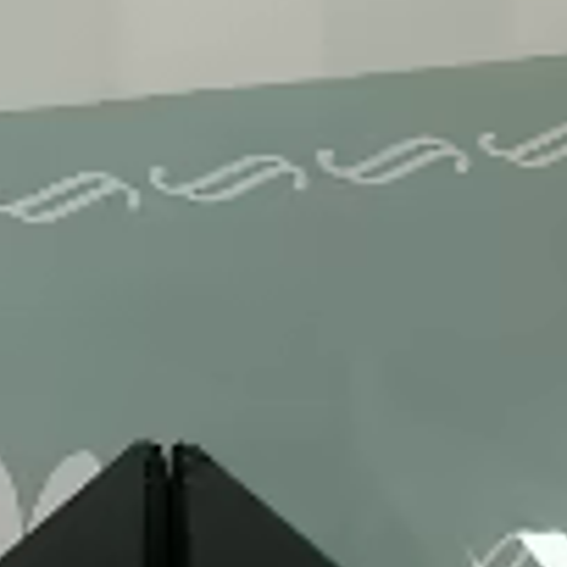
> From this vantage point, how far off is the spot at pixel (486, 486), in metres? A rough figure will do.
0.31m
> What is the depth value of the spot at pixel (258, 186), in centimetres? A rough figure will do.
28cm
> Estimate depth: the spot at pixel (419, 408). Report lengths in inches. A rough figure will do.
12in
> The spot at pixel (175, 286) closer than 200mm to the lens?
No
